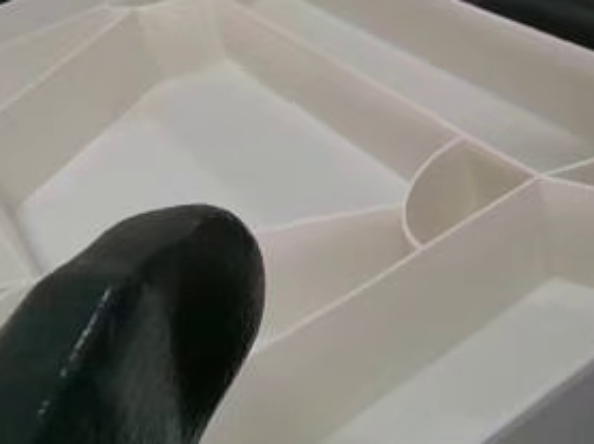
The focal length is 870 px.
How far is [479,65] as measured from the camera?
31.2cm

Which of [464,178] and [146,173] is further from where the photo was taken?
[146,173]

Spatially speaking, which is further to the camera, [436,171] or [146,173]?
[146,173]

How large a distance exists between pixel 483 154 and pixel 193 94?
182mm

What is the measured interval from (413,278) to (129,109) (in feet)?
0.702

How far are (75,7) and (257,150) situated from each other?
0.496 ft

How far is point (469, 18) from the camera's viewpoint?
31.6cm

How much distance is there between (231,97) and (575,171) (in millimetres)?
191

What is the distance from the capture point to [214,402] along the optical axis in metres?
0.099

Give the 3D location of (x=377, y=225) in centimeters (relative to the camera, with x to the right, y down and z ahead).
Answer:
(2.2, 0.0, 23.8)

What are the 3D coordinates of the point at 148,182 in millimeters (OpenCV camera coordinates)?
(-55, -16, 342)

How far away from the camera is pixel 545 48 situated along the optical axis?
0.924ft

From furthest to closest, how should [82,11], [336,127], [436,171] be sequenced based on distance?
1. [82,11]
2. [336,127]
3. [436,171]

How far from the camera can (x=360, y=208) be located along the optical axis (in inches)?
11.32

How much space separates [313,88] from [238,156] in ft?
0.136

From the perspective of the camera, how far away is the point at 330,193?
30.1 centimetres

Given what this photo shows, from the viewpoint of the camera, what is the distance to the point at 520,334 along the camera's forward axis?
0.712ft

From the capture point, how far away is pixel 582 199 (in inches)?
8.53

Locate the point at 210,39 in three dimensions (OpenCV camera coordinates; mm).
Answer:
(-39, -85, 408)

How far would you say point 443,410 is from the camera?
0.208 metres

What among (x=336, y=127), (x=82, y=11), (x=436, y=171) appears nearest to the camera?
(x=436, y=171)

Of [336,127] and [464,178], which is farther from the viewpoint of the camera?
[336,127]

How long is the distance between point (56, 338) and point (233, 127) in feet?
0.960
